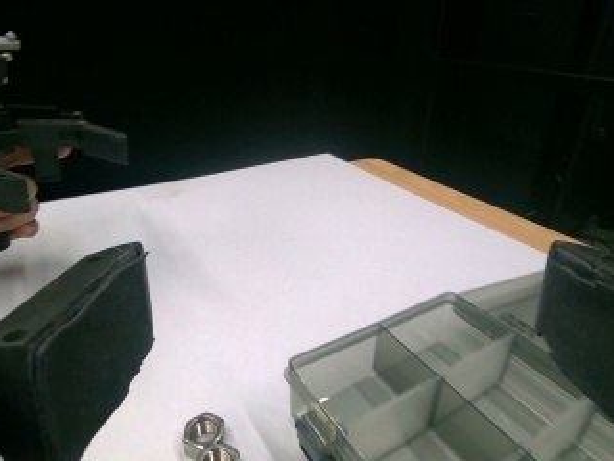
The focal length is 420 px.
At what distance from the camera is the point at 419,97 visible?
4.263ft

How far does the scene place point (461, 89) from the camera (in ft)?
4.862

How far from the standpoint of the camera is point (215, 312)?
0.311 metres

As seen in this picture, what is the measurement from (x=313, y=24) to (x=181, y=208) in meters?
0.615

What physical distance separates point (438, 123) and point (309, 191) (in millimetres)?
1085

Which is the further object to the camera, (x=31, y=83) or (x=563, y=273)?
(x=31, y=83)

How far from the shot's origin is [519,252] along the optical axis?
39.9 centimetres

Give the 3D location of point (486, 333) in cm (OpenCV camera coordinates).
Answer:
(11.4, 6.5, 26.4)

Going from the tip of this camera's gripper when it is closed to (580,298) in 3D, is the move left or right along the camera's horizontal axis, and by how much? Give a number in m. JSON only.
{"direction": "right", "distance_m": 0.044}

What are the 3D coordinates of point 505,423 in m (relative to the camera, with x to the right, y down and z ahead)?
(0.113, 0.110, 0.235)

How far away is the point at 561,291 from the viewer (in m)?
0.083

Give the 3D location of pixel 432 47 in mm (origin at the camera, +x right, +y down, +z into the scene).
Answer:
(378, -551, 1251)

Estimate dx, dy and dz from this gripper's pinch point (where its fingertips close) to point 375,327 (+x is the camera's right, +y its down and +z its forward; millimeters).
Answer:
(32, 48, 132)

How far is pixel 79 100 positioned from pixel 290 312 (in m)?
0.525

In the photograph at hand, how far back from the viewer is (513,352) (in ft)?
0.812

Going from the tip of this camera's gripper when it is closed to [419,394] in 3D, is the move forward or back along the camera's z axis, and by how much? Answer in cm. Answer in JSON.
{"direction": "forward", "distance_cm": 9.2}

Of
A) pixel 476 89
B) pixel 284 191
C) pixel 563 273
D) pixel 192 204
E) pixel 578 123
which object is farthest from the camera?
pixel 476 89

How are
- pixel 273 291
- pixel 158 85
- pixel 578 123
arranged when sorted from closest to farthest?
pixel 273 291, pixel 158 85, pixel 578 123

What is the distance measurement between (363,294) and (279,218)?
0.152 metres

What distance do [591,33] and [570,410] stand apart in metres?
1.637

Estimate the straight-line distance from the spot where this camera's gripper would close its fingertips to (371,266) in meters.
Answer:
0.266

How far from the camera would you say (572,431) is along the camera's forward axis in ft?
0.676

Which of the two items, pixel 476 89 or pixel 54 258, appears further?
pixel 476 89

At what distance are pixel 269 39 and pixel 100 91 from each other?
1.121ft

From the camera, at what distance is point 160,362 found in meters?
0.265

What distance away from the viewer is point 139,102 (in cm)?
68.1
